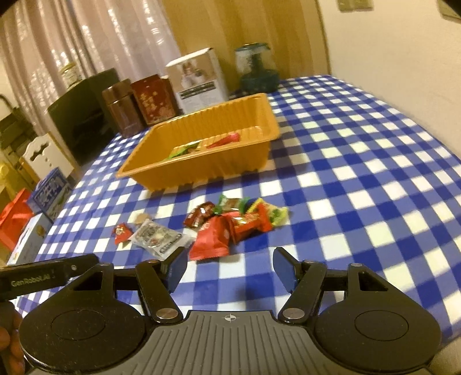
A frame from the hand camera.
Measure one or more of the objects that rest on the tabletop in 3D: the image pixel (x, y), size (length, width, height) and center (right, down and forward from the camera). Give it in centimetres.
red orange candy wrapper: [212, 240]; [4.5, 4.3, 2.6]; [-2.2, 5.9, 23.4] cm
red orange candy wrapper: [241, 226]; [4.6, 2.7, 1.9]; [2.1, 4.2, 24.2] cm

